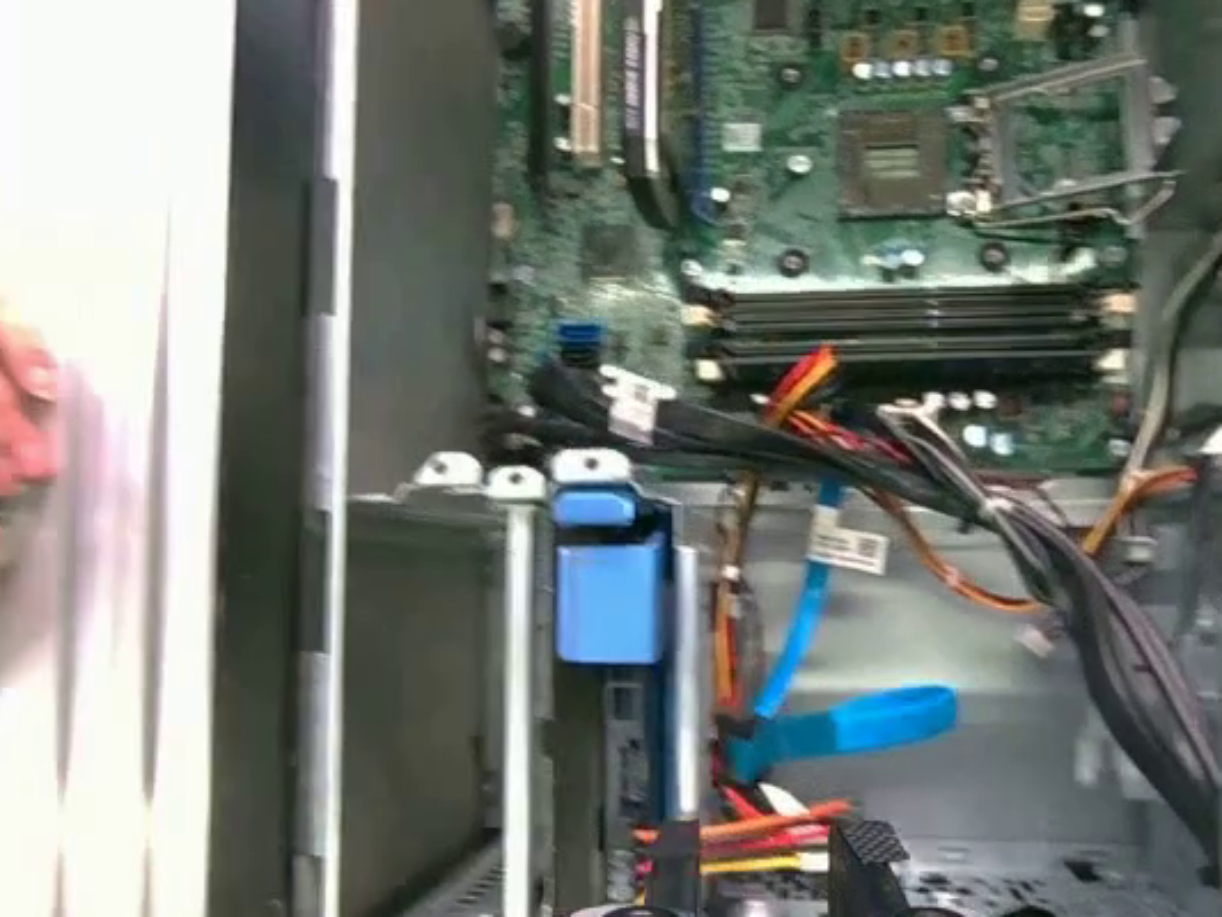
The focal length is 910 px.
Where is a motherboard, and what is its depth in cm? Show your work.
Position in the image: (883, 159)
Edge pixels: (497, 198), (1148, 216)
Size in the image = √((1148 − 497)² + (216 − 198)²) = 651 px
Real size ≈ 24.5 cm
Depth = focal length × real size ÷ size in the image = 910 × 24.5 ÷ 651 = 34.2 cm
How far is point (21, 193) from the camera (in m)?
0.408
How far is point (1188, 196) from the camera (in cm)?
31.6
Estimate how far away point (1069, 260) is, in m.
0.336
